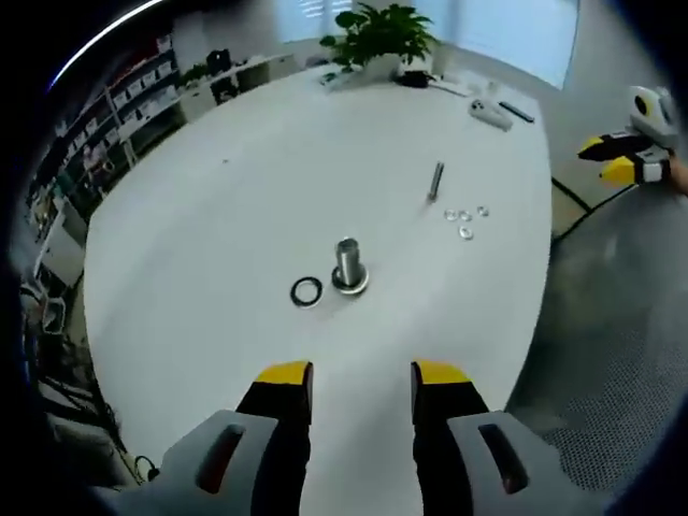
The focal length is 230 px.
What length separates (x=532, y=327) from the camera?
198mm

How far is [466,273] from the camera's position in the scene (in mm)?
238

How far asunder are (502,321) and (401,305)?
11.6cm

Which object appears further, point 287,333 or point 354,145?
point 354,145

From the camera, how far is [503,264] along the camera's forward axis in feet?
0.79

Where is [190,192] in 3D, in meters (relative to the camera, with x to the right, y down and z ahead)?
(-0.324, -0.134, 0.336)

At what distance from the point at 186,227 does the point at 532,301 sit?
50.7 cm

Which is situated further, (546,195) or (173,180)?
(173,180)

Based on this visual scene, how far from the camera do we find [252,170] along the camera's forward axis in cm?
35.2

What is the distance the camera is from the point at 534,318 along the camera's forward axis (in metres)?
0.20

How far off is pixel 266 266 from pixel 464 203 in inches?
11.01

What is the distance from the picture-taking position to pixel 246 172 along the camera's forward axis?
1.147ft

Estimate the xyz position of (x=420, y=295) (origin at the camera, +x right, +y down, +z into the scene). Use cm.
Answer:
(6.4, 3.4, 22.6)

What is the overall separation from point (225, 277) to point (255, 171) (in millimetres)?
210

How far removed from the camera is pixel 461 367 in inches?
7.30

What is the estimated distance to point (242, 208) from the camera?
0.30 m

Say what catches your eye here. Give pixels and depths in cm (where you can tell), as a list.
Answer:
- upright steel threaded stud (347, 266): 18.9 cm
- round white counter (215, 215): 29.7 cm
- dark flat ring washer (306, 290)

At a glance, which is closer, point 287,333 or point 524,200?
point 287,333
